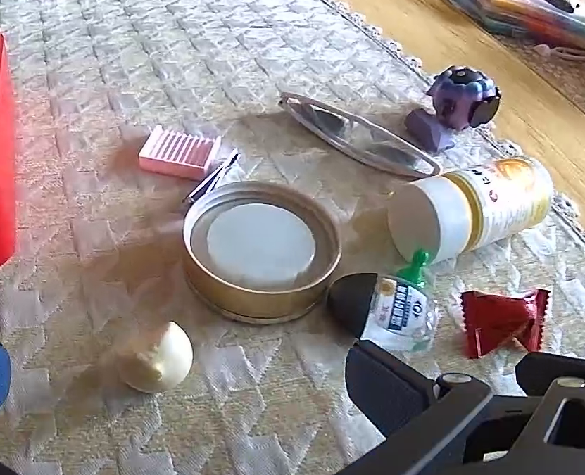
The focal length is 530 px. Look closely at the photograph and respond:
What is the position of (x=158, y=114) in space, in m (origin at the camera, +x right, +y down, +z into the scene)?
(-0.091, -0.085, 0.349)

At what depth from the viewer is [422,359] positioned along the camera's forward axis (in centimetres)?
24.0

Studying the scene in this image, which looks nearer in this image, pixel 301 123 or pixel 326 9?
pixel 301 123

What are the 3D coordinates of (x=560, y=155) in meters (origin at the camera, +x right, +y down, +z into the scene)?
(0.230, -0.065, 0.402)

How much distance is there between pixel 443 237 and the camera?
0.255 m

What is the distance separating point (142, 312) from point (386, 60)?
343mm

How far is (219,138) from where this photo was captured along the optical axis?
1.058 ft

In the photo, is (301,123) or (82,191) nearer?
(82,191)

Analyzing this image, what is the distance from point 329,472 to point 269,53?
35.3 cm

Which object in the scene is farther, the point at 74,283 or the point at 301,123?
the point at 301,123

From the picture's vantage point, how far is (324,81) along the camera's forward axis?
1.363 feet

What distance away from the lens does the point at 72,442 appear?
7.18 inches

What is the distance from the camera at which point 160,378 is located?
195 millimetres

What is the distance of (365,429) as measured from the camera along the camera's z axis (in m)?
0.209

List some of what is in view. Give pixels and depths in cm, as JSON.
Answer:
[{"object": "small cream ball", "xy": [157, 364], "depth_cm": 19.2}, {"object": "wrapper", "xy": [502, 321], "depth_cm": 24.2}, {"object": "pink comb", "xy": [181, 158], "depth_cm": 30.4}, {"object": "silver dish", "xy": [354, 135], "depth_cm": 36.1}, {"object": "round tin lid", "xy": [262, 251], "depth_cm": 24.7}]

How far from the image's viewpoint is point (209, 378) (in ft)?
0.708

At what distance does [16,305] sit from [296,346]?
0.433 ft

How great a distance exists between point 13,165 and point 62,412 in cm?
16.0
